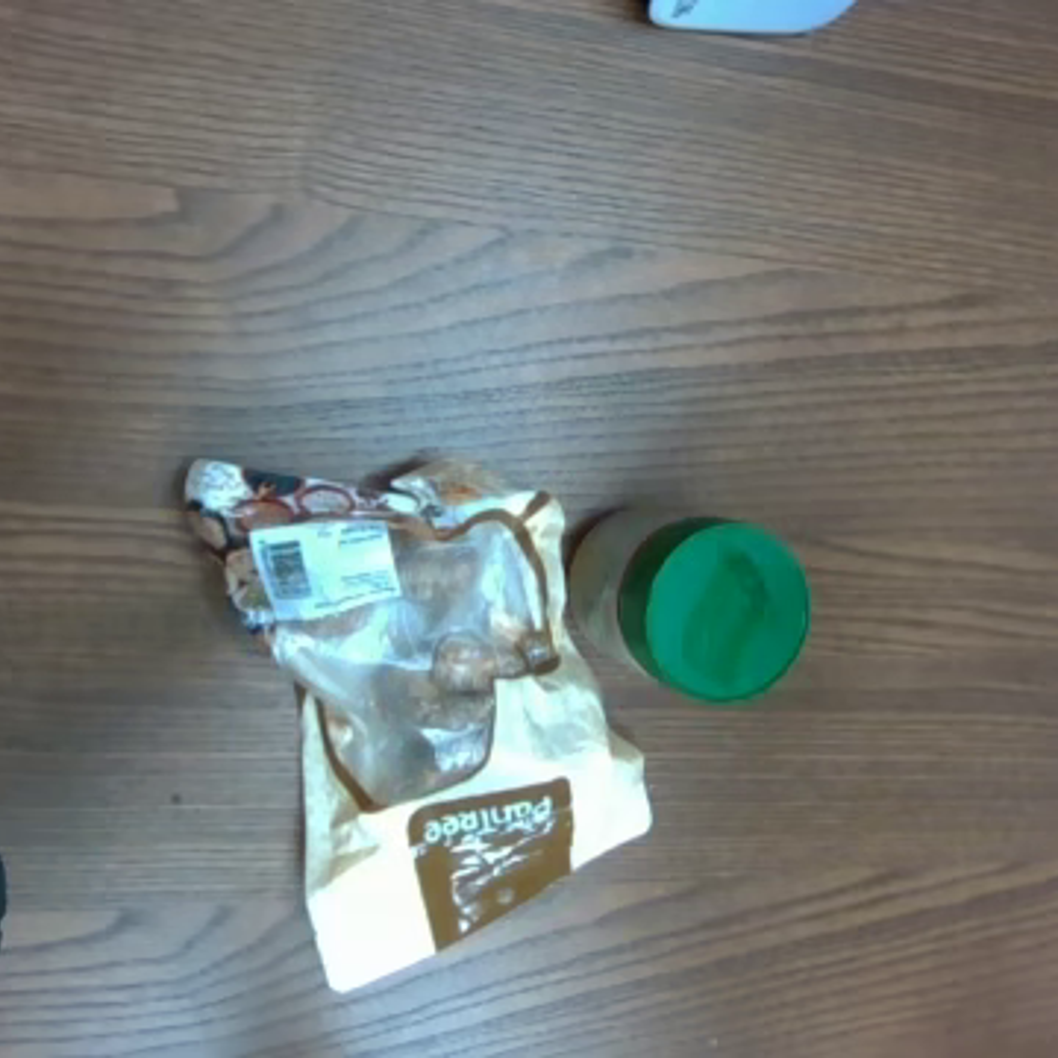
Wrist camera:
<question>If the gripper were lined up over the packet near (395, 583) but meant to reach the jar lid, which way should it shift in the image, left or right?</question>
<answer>right</answer>
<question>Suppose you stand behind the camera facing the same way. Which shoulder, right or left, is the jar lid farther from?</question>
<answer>left</answer>
